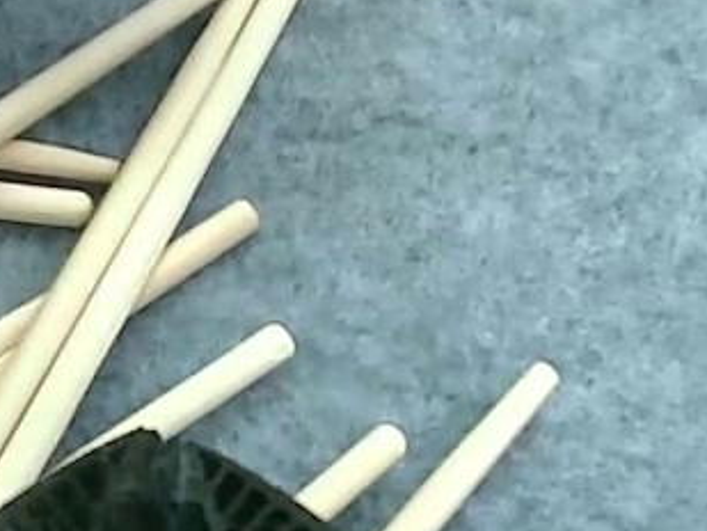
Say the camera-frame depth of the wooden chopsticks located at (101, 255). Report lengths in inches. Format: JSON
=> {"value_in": 5.8}
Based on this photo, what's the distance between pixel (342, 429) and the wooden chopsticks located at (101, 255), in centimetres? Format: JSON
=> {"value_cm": 4.4}
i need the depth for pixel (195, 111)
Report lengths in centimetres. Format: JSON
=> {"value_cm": 15.9}
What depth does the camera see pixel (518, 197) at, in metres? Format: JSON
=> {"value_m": 0.171}
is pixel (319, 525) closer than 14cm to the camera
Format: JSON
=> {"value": true}
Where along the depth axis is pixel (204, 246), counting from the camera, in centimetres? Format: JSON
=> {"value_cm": 15.5}
